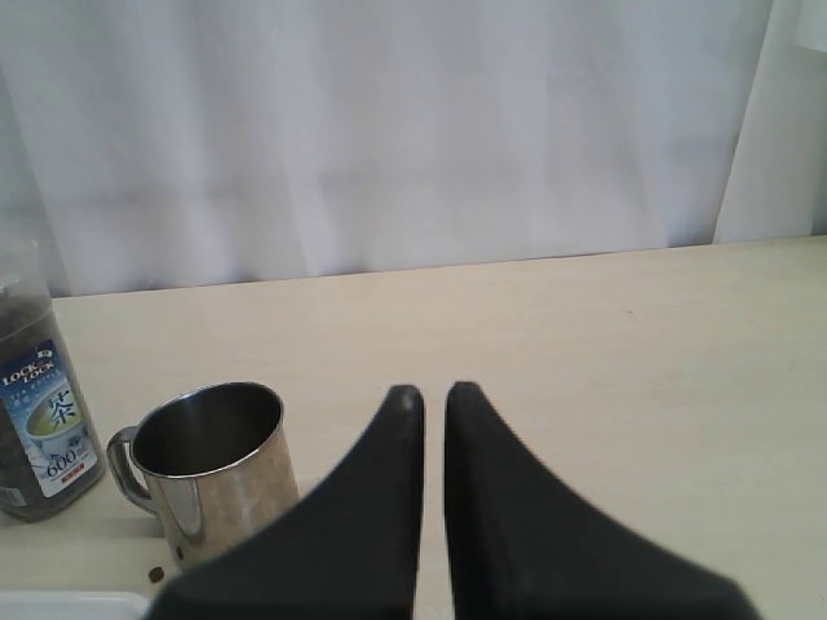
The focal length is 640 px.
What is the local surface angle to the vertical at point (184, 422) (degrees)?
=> 9 deg
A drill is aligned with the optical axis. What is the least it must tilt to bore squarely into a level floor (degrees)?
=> 62 deg
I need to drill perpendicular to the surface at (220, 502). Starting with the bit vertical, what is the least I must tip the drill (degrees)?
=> 87 deg
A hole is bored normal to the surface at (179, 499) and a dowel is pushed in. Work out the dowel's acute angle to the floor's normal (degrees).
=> 85 deg
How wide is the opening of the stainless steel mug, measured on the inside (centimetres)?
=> 8 cm
